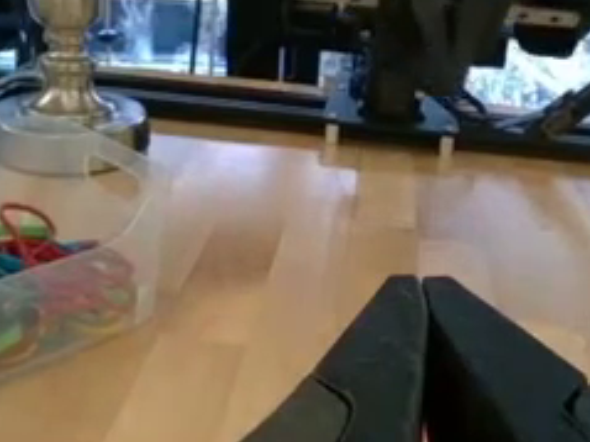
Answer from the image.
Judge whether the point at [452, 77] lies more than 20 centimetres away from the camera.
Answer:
yes
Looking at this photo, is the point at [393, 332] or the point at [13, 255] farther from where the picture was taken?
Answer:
the point at [13, 255]
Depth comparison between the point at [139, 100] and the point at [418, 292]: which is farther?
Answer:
the point at [139, 100]
